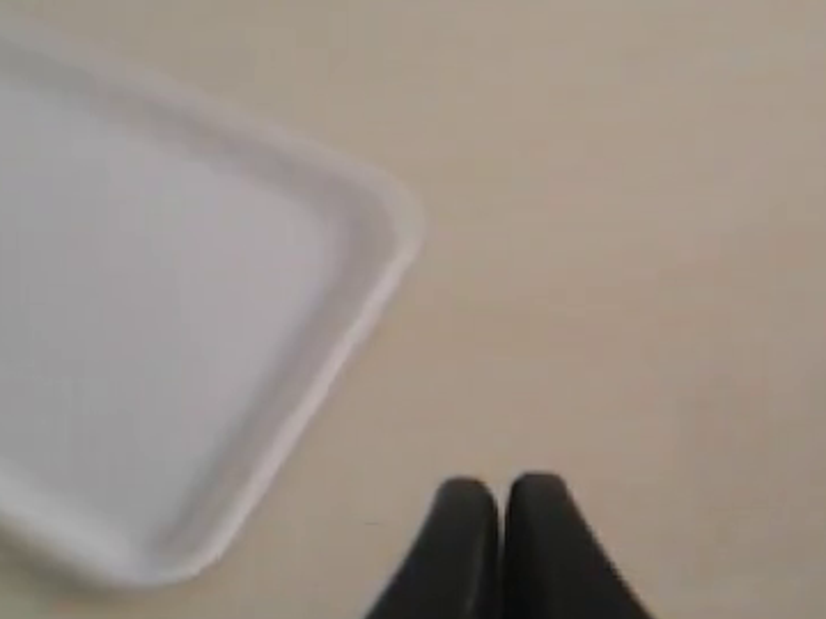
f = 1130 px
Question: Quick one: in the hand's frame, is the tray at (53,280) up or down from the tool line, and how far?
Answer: Move the gripper 3.7 in down.

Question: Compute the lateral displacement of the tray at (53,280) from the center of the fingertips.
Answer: About 6.9 in to the left.

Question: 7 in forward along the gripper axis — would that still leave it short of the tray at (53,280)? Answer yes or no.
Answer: yes

